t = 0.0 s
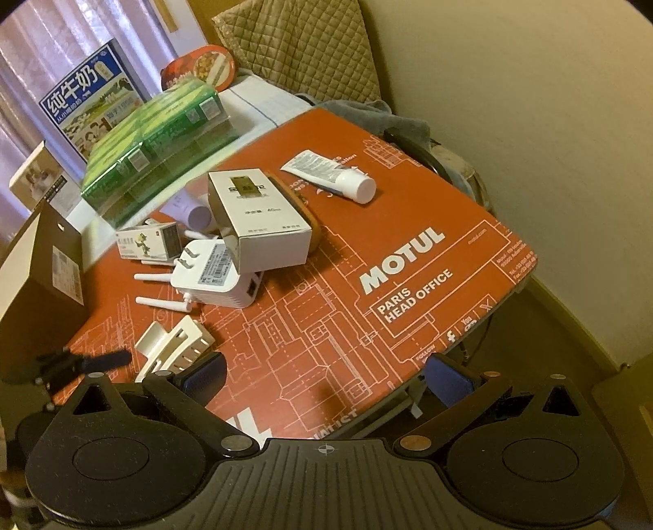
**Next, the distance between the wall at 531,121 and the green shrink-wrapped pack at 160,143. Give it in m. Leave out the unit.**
0.789

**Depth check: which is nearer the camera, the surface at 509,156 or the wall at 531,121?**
wall at 531,121

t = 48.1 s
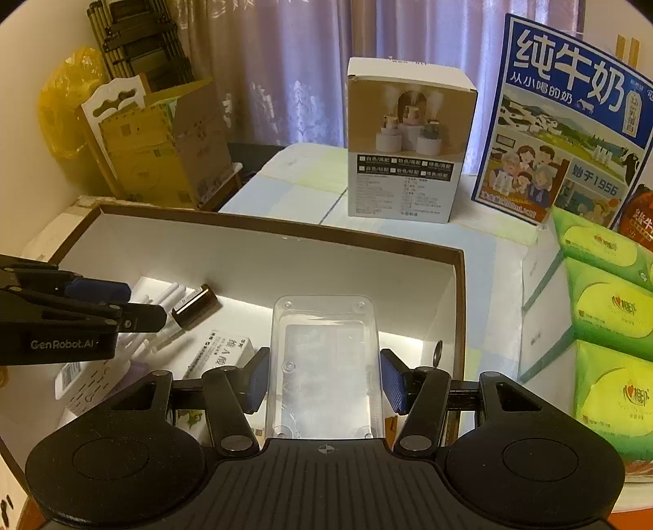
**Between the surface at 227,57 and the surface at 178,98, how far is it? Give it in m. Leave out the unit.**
0.738

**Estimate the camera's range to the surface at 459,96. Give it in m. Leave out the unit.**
0.242

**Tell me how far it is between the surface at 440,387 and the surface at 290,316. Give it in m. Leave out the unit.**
0.085

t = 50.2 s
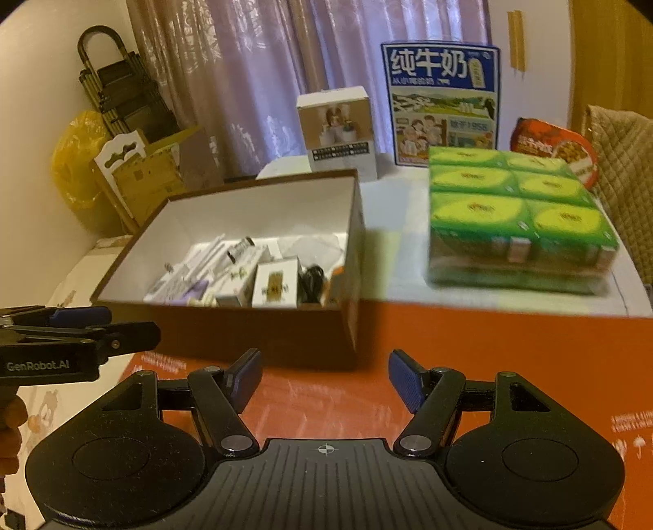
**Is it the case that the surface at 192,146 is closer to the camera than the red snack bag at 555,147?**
no

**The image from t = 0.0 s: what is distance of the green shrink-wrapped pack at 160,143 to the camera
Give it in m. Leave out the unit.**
0.374

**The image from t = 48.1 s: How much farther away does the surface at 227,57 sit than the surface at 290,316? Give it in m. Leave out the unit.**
1.025

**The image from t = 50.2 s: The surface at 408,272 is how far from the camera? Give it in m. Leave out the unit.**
0.419

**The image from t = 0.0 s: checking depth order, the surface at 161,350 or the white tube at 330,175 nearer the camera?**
surface at 161,350

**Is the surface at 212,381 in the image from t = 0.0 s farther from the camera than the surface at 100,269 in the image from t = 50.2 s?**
no

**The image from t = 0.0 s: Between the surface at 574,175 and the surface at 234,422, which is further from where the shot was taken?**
surface at 574,175

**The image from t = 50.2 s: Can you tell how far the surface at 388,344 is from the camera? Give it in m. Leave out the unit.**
0.349

